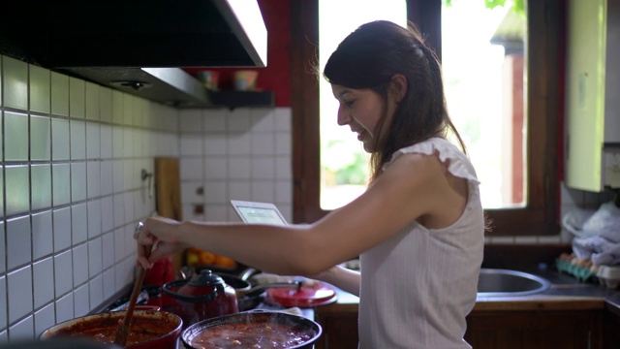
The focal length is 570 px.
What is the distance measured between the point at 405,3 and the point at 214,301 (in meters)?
1.67

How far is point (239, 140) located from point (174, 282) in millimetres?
1086

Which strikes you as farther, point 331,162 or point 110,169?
point 331,162

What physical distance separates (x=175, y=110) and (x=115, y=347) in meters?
2.03

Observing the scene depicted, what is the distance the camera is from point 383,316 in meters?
1.07

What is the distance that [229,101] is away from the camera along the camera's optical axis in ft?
7.70

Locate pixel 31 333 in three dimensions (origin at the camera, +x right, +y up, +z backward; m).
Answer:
(-0.60, -0.34, -1.22)

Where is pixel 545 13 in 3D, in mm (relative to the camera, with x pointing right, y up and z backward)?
(1023, 700, -2473)

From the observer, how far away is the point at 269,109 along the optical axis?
8.26ft

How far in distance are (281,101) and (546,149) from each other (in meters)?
1.19

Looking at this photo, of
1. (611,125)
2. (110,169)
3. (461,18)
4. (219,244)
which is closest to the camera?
(219,244)

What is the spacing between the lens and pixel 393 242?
41.3 inches

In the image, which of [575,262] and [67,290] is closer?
[67,290]

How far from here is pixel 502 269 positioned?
2.43 meters

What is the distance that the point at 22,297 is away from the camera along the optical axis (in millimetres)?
1192

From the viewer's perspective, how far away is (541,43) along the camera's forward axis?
8.14ft

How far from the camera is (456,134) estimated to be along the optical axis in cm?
117

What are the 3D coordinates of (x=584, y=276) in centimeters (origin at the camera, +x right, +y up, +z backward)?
(103, -38, -213)

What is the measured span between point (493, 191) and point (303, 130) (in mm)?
903

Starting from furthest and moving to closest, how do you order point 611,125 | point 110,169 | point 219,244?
point 611,125, point 110,169, point 219,244

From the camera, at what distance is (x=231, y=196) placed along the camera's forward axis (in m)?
2.55

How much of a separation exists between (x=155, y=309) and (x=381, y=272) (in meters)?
0.49
